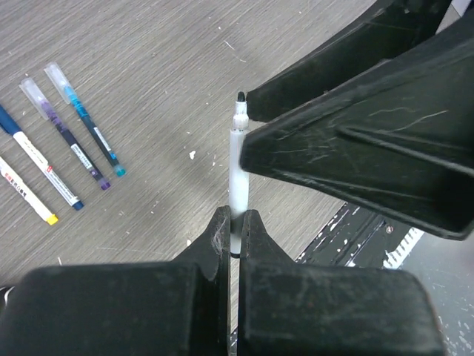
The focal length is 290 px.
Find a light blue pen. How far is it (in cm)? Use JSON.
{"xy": [53, 70], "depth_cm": 31.0}
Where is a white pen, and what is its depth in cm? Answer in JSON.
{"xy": [238, 176], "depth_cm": 13.1}
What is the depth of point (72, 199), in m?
0.306
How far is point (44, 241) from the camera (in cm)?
30.3
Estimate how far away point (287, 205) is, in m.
0.383
